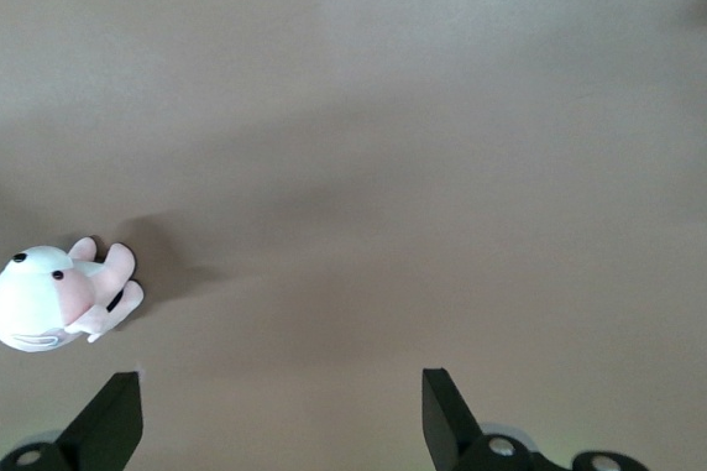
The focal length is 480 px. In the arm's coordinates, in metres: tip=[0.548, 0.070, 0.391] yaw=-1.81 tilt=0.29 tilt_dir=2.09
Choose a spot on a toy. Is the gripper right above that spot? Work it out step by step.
Toy: pixel (52, 296)
Going straight down, the gripper lands at: (375, 151)
Gap right in the image ≈ -0.329 m
Gap up in the image ≈ -0.138 m
Image right, in the arm's axes = (cos(yaw), sin(yaw)) = (cos(-1.81), sin(-1.81)) = (-0.237, -0.972)
Image up, in the arm's axes = (-sin(yaw), cos(yaw)) = (0.972, -0.237)
Move = gap right × image right + gap up × image up = -0.329 × (-0.237, -0.972) + (-0.138) × (0.972, -0.237) = (-0.056, 0.352) m
New position = tip + move = (0.548, 0.070) + (-0.056, 0.352) = (0.492, 0.422) m
Distance to move = √((-0.056)² + 0.352²) = 0.356 m
Lined up (within 0.02 m)? 0.356 ≥ 0.02, so no
